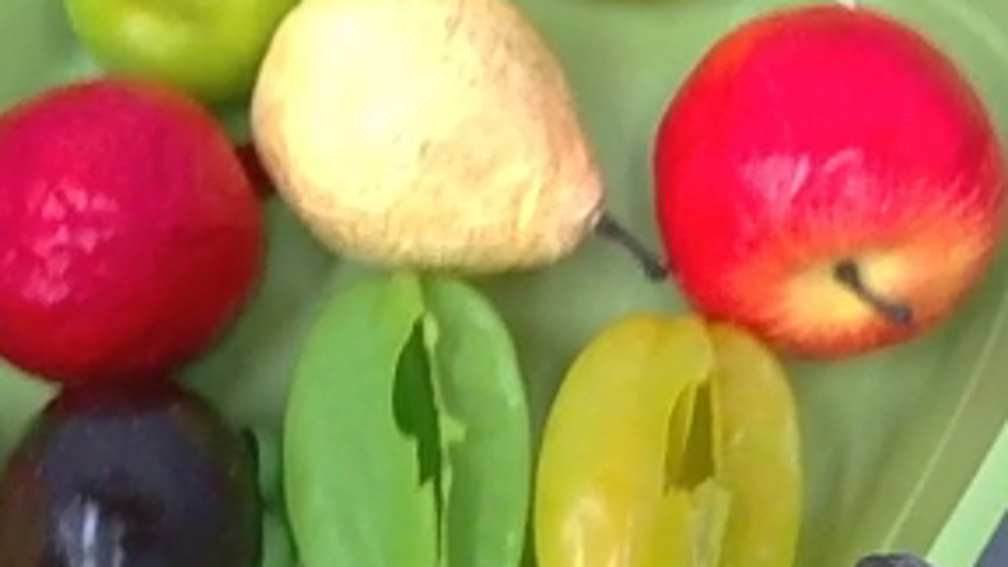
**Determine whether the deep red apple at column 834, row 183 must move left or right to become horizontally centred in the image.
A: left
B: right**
A

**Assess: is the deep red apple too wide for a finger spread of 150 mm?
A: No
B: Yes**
A

